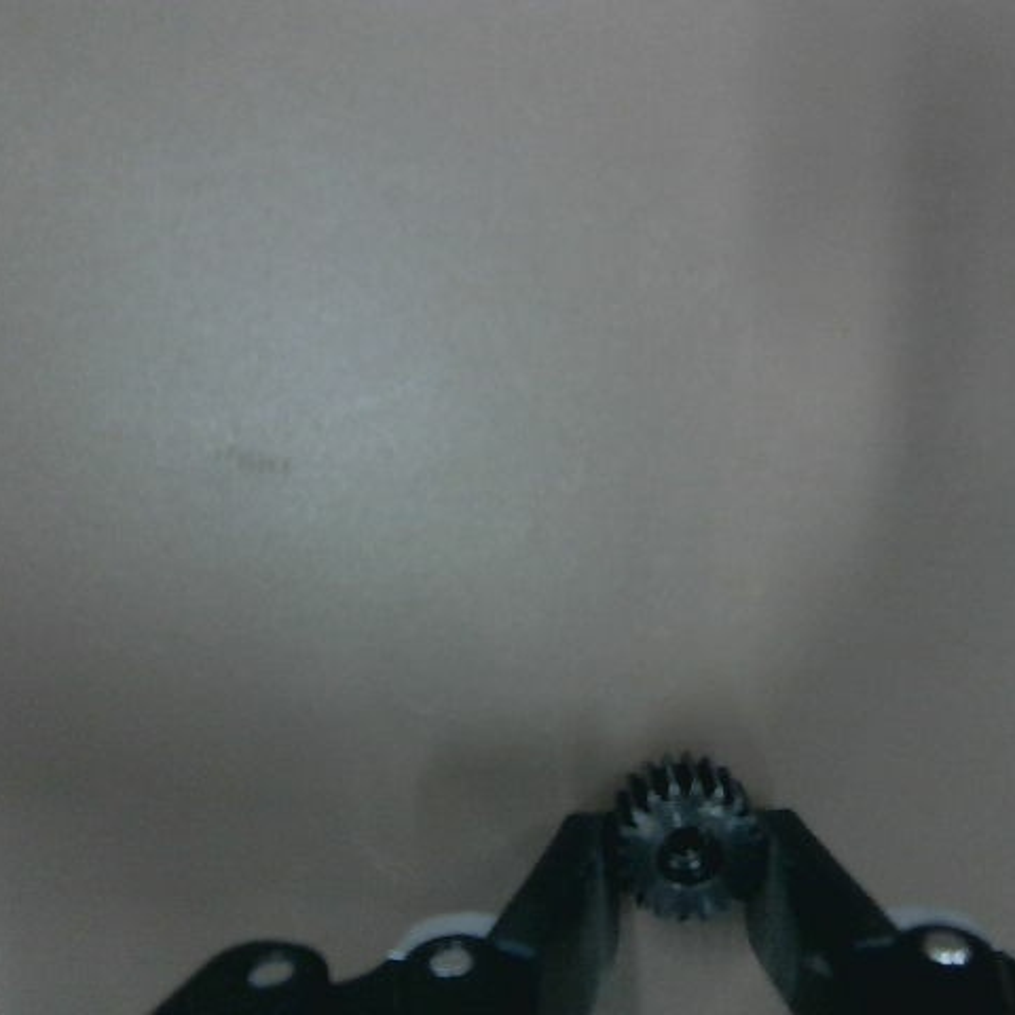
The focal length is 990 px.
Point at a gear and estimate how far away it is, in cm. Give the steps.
Pixel: (692, 840)
Edges: (651, 763), (718, 912)
Apparent span = √((718 - 651)² + (912 - 763)²) = 163 px
Physical span ≈ 2.4 cm
Distance from the camera = focal length × physical span / apparent span = 990 × 2.4 / 163 = 14.6 cm
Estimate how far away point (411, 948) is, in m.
0.106
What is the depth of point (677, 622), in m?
0.153
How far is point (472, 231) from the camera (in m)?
0.139
